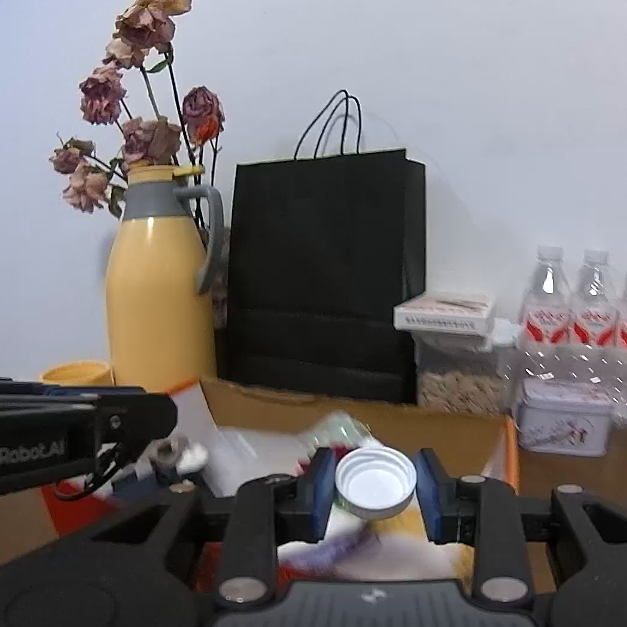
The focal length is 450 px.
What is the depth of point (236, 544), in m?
0.068
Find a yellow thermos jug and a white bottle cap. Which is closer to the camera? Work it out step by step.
Yellow thermos jug: at (160, 274), depth ≈ 45.9 cm
White bottle cap: at (376, 480), depth ≈ 12.1 cm
Compare the depths: 12.1 < 45.9
Closer to the camera: white bottle cap
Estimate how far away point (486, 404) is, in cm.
48.6
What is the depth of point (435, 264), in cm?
60.7
